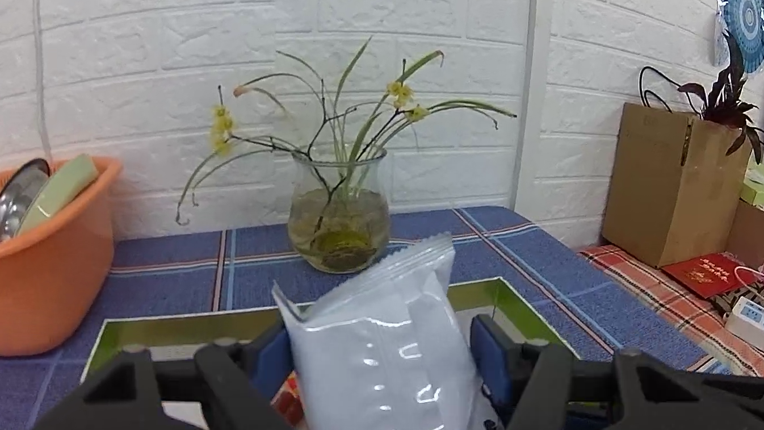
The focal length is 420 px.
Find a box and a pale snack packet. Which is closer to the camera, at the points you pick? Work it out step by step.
Box: pixel (513, 298), depth: about 27.7 cm
Pale snack packet: pixel (389, 355), depth: about 12.5 cm
Comparison: 12.5 < 27.7
Closer to the camera: pale snack packet
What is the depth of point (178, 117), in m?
0.43
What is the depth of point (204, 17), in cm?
40.1
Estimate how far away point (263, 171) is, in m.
0.50
